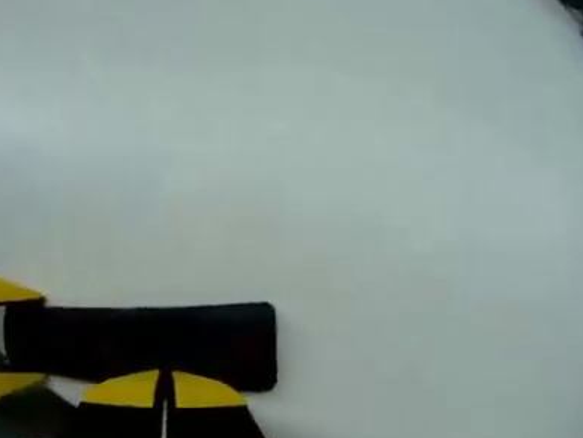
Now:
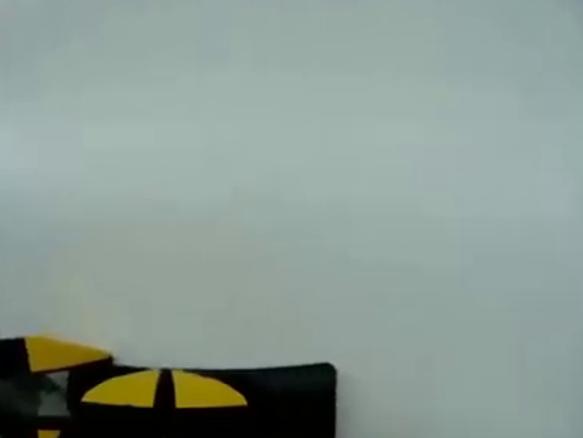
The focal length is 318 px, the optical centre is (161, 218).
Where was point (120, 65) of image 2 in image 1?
[100, 34]
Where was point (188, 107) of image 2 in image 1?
[156, 79]
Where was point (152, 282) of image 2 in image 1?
[95, 235]
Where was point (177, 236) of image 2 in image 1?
[126, 193]
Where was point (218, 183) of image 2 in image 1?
[171, 150]
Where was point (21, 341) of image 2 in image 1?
out of view
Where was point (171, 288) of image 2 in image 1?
[113, 242]
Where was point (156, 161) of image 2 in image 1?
[117, 124]
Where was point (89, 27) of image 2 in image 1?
out of view
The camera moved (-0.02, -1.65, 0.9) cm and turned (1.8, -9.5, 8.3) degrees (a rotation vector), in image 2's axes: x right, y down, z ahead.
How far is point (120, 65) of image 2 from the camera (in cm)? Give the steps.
Same point in image 1: (100, 34)
Lens distortion: too large to triangulate
Depth ≈ 22.9 cm
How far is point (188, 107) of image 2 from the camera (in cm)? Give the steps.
Same point in image 1: (156, 79)
Lens distortion: too large to triangulate
Depth ≈ 18.1 cm
